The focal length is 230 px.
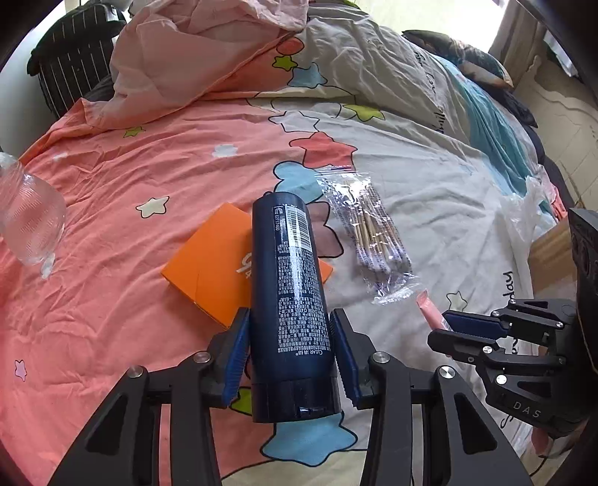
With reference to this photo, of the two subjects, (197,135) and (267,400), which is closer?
(267,400)

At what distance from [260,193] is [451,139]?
0.39m

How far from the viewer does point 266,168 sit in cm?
22.3

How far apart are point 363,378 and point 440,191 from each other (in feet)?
0.92

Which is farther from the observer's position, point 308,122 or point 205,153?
point 308,122

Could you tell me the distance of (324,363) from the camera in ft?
0.30

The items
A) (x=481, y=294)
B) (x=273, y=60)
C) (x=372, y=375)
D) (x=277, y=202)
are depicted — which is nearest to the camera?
(x=372, y=375)

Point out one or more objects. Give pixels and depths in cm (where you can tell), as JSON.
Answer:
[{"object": "clear glass jar", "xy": [30, 221]}, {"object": "orange box", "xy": [209, 262], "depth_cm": 15.1}, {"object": "dark blue bottle", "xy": [290, 284], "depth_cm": 11.0}, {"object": "cardboard box", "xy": [553, 254]}, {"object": "white plastic bag", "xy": [527, 209]}, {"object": "bunched pink sheet", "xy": [194, 52]}]

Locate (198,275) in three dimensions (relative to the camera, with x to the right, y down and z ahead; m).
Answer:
(-0.062, 0.013, 0.146)

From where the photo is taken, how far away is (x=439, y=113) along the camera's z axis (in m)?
0.30

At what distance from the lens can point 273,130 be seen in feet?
0.84

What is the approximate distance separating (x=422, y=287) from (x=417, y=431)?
13.4 centimetres

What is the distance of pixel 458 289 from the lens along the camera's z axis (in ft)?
0.63

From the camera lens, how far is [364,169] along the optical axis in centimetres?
24.6

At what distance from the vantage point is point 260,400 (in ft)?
0.28

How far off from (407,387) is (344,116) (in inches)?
13.84

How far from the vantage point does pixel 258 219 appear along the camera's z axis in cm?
14.0

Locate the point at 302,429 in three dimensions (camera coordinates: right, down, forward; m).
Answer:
(0.008, 0.123, 0.130)
